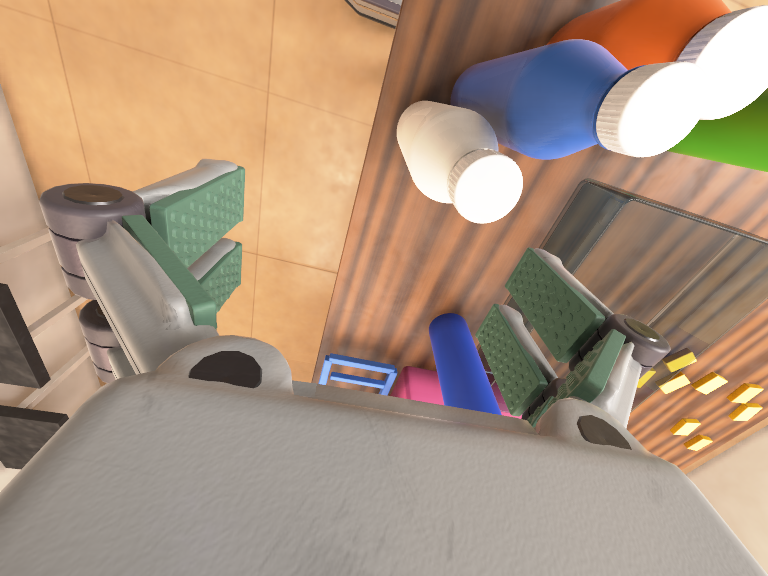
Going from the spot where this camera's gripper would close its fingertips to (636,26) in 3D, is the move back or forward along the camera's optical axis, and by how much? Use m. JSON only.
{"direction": "forward", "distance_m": 0.092}

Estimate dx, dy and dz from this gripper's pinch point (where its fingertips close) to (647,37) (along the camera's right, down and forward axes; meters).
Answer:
(0.190, -0.169, 0.087)

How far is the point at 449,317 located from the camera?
1.660 ft

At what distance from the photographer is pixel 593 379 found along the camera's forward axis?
6.1 centimetres

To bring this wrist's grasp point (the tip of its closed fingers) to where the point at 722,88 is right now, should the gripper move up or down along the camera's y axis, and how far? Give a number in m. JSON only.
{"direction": "up", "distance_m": 0.119}

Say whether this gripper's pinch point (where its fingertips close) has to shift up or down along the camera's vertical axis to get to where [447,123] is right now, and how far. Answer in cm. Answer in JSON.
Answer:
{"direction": "up", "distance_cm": 9.4}

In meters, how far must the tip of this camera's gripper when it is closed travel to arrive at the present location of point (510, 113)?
0.145

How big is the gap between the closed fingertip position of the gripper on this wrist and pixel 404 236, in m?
0.321

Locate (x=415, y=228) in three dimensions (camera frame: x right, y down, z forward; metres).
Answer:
(0.045, -0.086, 0.435)

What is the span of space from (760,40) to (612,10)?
106mm

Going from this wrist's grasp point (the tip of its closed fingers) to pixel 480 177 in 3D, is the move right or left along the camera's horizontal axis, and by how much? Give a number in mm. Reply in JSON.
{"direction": "right", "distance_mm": 48}

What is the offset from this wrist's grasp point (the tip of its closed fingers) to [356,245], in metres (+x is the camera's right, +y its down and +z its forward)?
(-0.039, -0.053, 0.319)

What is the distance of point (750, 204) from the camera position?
42.4cm

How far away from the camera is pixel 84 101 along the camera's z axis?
97.2 centimetres

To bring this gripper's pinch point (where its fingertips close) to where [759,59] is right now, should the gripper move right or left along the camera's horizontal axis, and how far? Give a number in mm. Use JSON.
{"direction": "right", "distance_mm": 234}

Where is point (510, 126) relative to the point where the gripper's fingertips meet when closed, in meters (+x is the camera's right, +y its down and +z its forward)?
(0.084, -0.096, 0.068)

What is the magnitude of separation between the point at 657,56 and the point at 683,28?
0.70 inches

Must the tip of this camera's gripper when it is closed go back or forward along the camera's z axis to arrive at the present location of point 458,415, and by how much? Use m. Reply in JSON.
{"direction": "back", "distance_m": 0.082}

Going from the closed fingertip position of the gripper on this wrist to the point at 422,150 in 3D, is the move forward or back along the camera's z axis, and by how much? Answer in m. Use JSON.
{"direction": "forward", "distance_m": 0.071}
